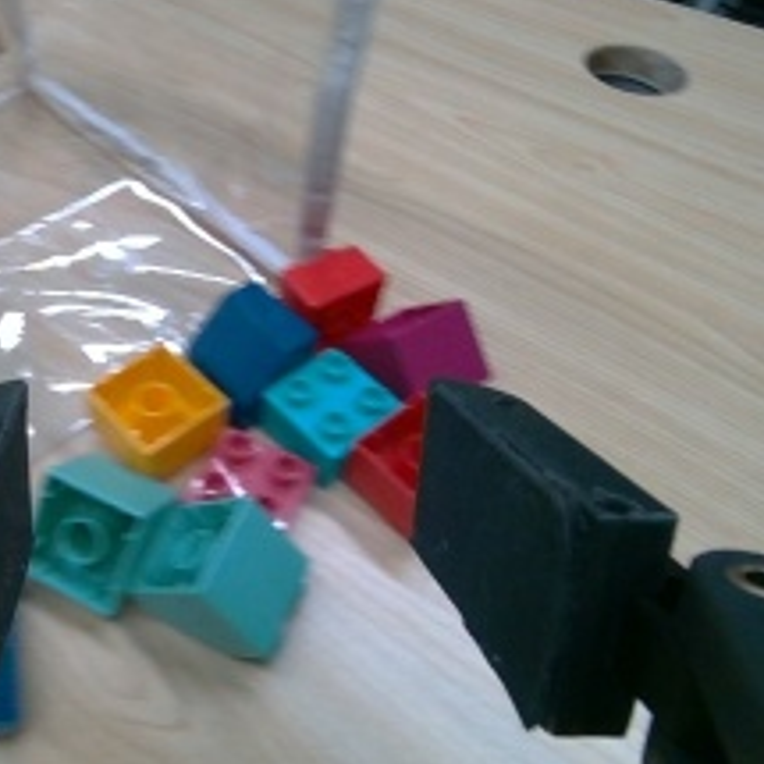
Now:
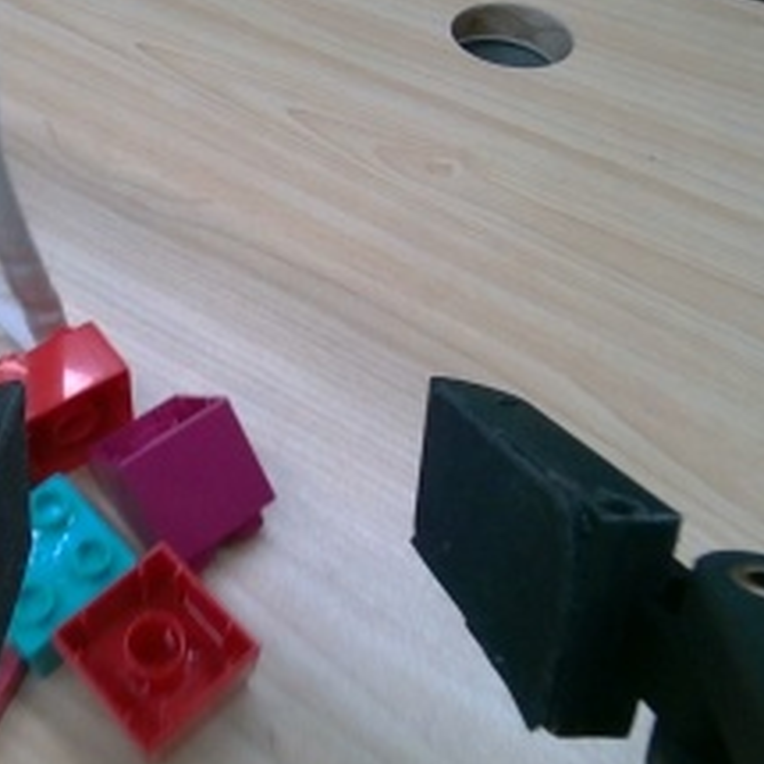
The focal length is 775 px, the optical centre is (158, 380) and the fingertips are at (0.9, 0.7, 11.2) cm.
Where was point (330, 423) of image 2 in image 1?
[516, 338]
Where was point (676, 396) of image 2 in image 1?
out of view
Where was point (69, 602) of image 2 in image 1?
[358, 425]
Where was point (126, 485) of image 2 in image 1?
[393, 353]
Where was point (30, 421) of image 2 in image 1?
[316, 310]
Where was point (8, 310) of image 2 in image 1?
[264, 243]
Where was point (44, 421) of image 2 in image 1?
[323, 310]
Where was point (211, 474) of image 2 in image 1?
[447, 355]
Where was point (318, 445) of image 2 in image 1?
[508, 353]
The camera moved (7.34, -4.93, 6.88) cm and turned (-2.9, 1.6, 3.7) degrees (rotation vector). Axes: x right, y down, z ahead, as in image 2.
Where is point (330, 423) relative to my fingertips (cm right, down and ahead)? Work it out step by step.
Match in image 1: (516, 338)
Lens distortion: small
With the camera's turn undone = (516, 338) rotated by (2.9, -1.6, -3.7) degrees = (487, 277)
Disparity in x = 487 - 330 = 157 px
Pixels from centre = 487 - 158 = 329 px
Depth = (focal length * move right - pixels from centre * move ahead) / disparity = (775 * 7.34 - 329 * 6.88) / 157 = (5688.5 - 2263.52) / 157 = 3424.98 / 157 = 21.8 cm
Right of the camera = (x - centre x) * depth / focal length = (330 - 158) * 21.8 / 775 = 4.8 cm
Down from the camera = (y - centre y) * depth / focal length = (423 - 380) * 21.8 / 775 = 1.2 cm
From the fingertips = (right, down, depth) - fingertips = (4.8, 1.2, 21.8) - (0.9, 0.7, 11.2) = (3.9, 0.5, 10.6) cm
Is that point where the fingertips would close? no
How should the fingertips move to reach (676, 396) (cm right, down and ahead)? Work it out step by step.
Match in image 1: out of view, so can't triangulate
Estimated depth: about 21.6 cm
Right of the camera: about 14.6 cm
Down from the camera: about 0.4 cm
From the fingertips = (right, down, depth) - fingertips = (14.6, 0.4, 21.6) - (0.9, 0.7, 11.2) = (13.7, -0.3, 10.4) cm
Is that point where the fingertips would close? no
